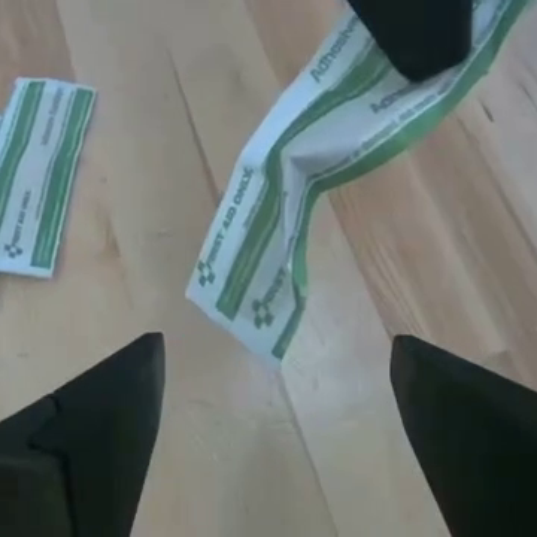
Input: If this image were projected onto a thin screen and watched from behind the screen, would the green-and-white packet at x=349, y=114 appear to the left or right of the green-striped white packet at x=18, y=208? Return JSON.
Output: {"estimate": "left"}
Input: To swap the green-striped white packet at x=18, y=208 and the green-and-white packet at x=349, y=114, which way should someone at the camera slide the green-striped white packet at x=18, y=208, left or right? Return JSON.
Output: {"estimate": "right"}
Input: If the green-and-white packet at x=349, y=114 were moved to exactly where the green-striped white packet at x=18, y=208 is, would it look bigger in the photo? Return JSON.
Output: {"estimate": "no"}
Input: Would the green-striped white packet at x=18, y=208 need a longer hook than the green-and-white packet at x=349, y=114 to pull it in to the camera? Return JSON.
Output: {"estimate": "yes"}
